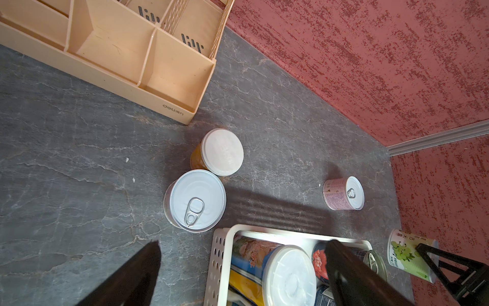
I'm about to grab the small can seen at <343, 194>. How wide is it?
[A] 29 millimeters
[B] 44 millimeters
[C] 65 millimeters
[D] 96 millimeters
[D] 96 millimeters
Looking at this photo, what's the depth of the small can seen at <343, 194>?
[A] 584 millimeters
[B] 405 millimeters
[B] 405 millimeters
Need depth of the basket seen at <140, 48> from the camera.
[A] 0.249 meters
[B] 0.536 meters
[A] 0.249 meters
